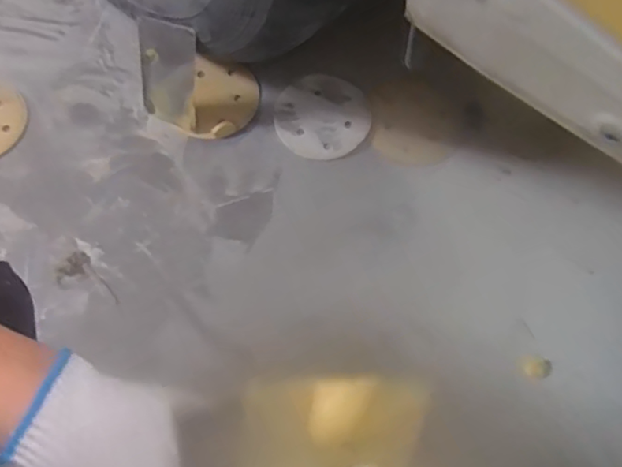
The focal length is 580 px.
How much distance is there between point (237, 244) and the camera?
2.162 ft

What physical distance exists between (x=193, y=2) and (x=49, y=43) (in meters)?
0.294

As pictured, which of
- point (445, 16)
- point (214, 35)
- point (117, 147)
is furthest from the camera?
point (117, 147)

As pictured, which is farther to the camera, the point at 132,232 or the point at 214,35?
the point at 132,232

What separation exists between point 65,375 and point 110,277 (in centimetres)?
36.4

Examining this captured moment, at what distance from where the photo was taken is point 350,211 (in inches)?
26.39

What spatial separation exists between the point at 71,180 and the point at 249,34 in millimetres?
300

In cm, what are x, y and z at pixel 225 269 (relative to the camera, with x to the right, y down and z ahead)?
(-9.7, 4.1, 65.3)

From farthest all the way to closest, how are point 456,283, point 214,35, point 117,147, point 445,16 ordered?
point 117,147 > point 456,283 > point 214,35 > point 445,16

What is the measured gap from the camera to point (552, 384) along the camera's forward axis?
60.7 centimetres

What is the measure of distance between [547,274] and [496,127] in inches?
7.58

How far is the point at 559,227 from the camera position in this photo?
26.20 inches

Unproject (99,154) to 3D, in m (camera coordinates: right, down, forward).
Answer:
(-0.255, -0.096, 0.702)

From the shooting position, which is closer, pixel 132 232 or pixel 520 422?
pixel 520 422

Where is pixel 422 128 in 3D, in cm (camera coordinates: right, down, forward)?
(13.7, -12.8, 70.5)

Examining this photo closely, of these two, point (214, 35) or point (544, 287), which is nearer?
point (214, 35)

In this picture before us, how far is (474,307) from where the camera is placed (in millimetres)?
631

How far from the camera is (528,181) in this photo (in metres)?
0.691

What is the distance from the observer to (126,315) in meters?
0.638

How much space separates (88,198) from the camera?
676 mm

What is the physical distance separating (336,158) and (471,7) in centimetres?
37.0

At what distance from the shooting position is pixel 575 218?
66.9 cm

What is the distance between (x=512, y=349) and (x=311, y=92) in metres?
0.385
